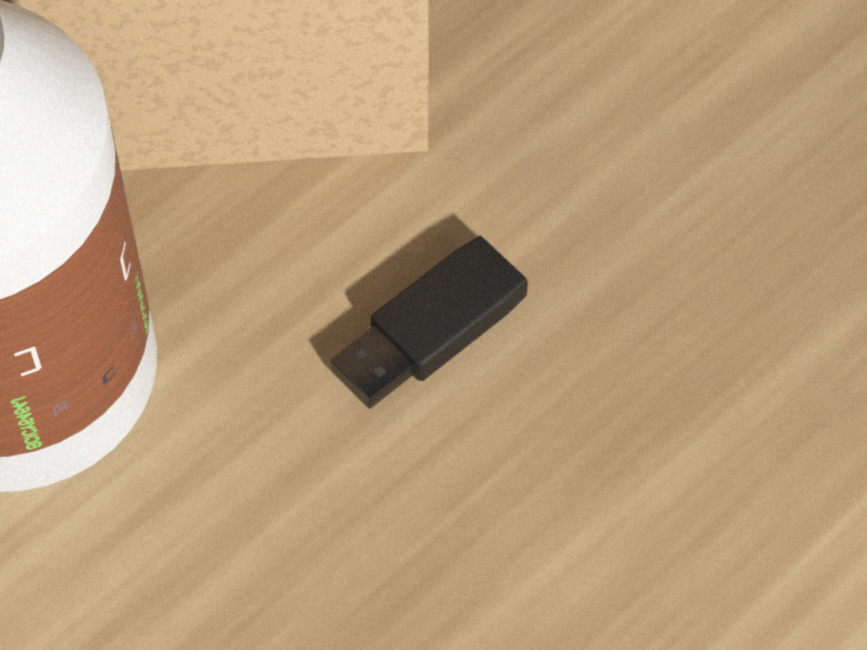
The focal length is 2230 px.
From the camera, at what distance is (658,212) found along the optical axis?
465mm

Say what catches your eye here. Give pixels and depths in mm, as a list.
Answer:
- USB stick (431,321): 442 mm

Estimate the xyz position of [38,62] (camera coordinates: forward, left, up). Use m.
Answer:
(0.365, 0.065, 0.043)

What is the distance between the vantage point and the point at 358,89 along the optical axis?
1.479 feet

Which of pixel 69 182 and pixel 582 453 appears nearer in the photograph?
pixel 69 182

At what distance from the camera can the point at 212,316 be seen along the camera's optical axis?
0.45m

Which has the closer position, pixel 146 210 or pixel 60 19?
pixel 60 19

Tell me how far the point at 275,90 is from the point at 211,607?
10.5cm

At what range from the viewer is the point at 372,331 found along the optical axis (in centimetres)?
44.3

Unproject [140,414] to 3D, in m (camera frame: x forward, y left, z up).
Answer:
(0.440, 0.058, -0.018)

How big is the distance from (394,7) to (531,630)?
0.12 meters

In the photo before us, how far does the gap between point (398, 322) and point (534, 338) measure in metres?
0.03

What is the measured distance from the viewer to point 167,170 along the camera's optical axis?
46.9 cm

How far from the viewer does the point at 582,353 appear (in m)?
0.45

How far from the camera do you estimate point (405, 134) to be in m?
0.47

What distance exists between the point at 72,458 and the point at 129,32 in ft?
0.27

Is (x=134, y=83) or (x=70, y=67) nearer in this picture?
(x=70, y=67)

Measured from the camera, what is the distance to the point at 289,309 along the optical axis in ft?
1.49
